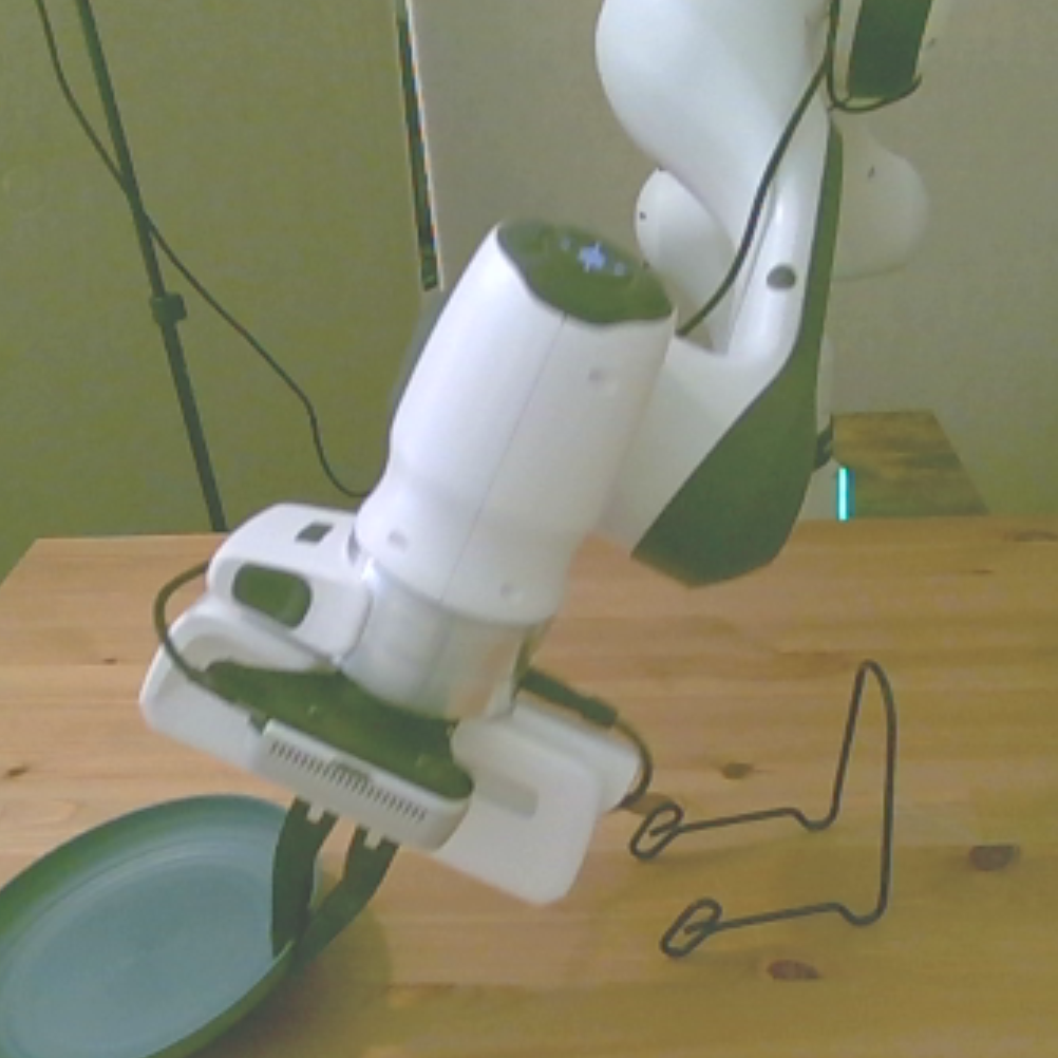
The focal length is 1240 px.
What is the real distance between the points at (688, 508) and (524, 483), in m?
0.11
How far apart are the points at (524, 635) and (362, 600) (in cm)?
6.2
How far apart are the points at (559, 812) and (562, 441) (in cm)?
16.2
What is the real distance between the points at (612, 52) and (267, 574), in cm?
32.3
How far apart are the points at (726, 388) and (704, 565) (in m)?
0.07
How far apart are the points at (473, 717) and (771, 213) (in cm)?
28.1
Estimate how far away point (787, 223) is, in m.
0.58
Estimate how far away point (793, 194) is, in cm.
58.0
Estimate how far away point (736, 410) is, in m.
0.52
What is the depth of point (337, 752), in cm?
51.6
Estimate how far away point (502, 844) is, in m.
0.52
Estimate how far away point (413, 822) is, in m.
0.52
